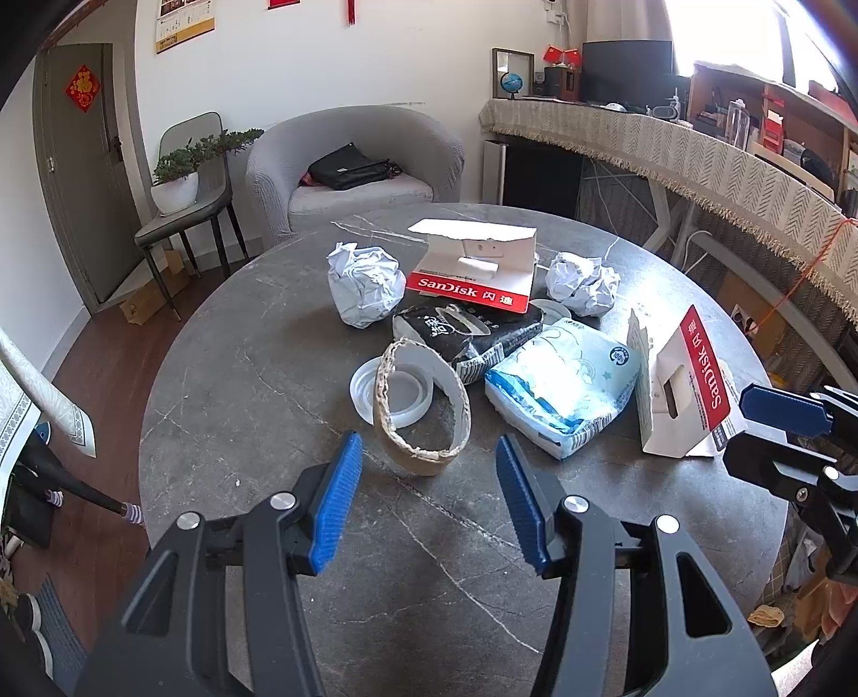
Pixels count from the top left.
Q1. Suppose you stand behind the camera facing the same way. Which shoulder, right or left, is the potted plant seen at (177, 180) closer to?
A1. left

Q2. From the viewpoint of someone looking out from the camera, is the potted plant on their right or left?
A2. left

